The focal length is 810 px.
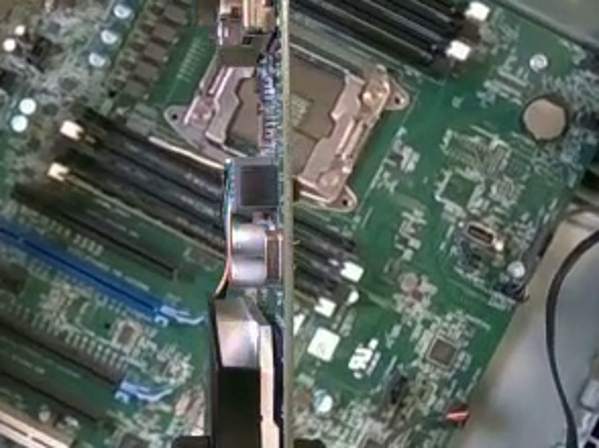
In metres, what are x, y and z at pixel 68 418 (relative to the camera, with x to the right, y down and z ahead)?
(-0.113, 0.095, 0.383)

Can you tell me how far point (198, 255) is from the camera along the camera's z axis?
0.389 metres

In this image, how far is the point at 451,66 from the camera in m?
0.397

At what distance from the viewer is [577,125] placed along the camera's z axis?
408mm

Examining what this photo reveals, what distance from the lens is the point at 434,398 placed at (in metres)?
0.403

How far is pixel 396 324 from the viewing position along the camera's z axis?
0.400m

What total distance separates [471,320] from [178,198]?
0.154 metres

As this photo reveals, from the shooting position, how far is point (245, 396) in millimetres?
147

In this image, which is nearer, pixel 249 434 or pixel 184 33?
pixel 249 434

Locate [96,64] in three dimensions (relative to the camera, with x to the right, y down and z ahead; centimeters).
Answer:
(-9.7, -7.7, 37.7)

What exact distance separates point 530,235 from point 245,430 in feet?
0.949

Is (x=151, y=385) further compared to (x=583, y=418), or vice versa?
(x=583, y=418)

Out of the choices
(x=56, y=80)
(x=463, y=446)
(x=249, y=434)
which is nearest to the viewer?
(x=249, y=434)

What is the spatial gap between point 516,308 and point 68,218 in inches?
8.84

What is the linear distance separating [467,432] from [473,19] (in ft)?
0.662

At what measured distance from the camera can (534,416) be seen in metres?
0.419

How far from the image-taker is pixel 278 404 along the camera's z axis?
0.483 ft
